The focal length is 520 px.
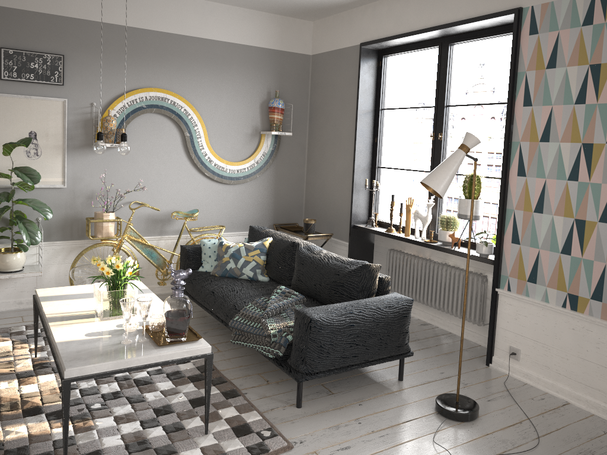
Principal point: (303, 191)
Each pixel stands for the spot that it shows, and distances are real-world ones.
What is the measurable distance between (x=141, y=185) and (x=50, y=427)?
8.98 feet

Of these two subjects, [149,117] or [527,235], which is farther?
[149,117]

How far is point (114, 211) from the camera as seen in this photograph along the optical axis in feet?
16.1

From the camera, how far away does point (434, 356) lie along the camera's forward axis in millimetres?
4063

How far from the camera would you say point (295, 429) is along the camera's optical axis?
2921 millimetres

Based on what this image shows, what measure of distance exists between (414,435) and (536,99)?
234cm

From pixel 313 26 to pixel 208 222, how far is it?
8.28 feet

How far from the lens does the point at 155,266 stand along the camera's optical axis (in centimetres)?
512

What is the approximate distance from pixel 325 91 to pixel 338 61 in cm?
38

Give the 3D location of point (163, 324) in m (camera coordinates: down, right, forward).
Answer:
(0.74, -0.78, 2.91)

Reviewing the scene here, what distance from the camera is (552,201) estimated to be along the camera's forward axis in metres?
3.53

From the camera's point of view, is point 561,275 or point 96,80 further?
point 96,80

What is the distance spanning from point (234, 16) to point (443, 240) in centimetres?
315

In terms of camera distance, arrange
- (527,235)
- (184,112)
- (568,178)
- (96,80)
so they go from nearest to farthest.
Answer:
(568,178) → (527,235) → (96,80) → (184,112)

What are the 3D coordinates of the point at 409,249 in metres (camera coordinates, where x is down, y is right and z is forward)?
(0.56, 1.03, 5.09)

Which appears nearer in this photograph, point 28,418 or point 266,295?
point 28,418

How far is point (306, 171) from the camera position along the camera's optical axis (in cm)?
616

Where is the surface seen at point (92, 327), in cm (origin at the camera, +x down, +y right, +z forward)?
(76, -118, 293)

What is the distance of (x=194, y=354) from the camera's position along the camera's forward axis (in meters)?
2.72

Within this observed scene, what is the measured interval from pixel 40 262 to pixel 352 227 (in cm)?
296

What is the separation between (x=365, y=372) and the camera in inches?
146

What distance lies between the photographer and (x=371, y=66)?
530cm

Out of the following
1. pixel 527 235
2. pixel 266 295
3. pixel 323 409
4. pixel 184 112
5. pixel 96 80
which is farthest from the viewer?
pixel 184 112
